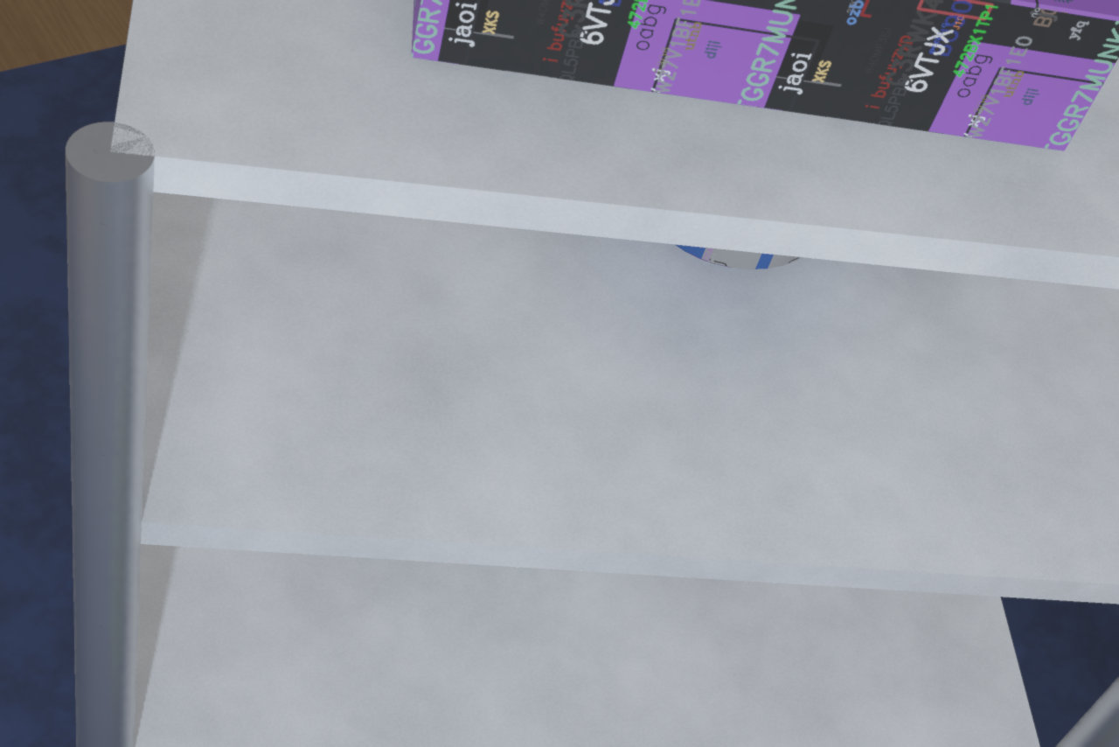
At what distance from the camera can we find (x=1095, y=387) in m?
0.620

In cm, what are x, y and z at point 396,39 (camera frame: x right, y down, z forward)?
(-4.1, -8.5, 43.4)

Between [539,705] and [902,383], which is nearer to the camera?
[902,383]

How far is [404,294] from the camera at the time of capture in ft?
1.901

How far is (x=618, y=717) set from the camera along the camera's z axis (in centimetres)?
66.2

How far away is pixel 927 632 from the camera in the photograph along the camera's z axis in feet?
2.357

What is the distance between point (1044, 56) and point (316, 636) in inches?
14.18

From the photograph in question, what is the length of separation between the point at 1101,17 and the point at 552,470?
0.713 ft

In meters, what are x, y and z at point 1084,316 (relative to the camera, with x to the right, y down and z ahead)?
(0.198, -0.022, 0.643)

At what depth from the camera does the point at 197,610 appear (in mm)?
654

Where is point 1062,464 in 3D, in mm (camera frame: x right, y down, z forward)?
(174, 32, 592)

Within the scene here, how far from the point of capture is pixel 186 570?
66.4 cm

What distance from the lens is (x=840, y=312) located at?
2.025 feet

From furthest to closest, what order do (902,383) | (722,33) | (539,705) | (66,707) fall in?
(66,707), (539,705), (902,383), (722,33)

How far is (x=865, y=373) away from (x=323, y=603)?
0.229m

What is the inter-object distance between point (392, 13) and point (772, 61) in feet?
0.322

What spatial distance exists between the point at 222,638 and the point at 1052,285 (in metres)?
0.343

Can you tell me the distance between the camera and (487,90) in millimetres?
429

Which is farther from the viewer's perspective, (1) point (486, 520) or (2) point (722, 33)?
(1) point (486, 520)

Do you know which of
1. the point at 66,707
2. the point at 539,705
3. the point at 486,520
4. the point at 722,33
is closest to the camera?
the point at 722,33

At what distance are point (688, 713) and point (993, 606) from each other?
0.154 meters

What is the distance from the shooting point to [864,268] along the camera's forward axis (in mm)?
635
